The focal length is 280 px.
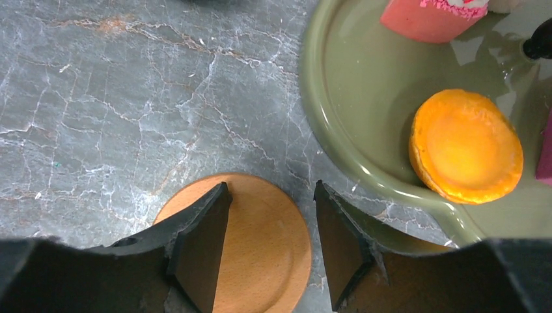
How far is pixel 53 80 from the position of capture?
15.7cm

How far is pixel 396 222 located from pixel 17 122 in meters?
0.224

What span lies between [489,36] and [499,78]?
0.029m

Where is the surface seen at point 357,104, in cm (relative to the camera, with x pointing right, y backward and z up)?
(4.9, -16.6, 3.1)

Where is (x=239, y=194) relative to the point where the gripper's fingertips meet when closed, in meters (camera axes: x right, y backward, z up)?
(-0.018, -0.006, -0.004)

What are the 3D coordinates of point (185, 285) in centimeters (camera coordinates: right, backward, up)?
(-2.4, -7.6, -3.5)

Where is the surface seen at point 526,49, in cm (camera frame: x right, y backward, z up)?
(15.9, -17.6, 6.8)

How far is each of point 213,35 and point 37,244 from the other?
159 mm

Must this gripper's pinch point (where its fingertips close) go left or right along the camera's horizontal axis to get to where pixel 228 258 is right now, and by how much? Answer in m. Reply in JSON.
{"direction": "left", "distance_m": 0.024}

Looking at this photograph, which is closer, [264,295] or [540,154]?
[264,295]

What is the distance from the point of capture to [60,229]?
15.0cm

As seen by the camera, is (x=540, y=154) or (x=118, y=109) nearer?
(x=118, y=109)

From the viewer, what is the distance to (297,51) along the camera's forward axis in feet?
0.569

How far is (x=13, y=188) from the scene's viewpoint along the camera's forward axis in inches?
5.90

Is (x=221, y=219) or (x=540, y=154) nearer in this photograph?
(x=221, y=219)

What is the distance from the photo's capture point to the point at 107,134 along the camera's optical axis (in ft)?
0.516

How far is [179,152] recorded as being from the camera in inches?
6.32

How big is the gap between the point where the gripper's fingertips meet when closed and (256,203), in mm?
14

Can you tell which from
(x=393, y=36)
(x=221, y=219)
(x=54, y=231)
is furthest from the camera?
(x=393, y=36)

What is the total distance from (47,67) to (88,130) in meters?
0.043

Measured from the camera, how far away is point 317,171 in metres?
0.168

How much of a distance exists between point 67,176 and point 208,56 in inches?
4.08

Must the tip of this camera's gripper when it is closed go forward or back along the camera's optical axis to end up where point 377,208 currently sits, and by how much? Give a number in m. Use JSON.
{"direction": "forward", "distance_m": 0.020}

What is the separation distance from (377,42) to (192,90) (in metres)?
0.116

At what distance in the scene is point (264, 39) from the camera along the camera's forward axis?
0.172 m

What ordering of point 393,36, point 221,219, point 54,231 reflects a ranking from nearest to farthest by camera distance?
point 221,219 < point 54,231 < point 393,36

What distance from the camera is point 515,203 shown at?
0.573 ft
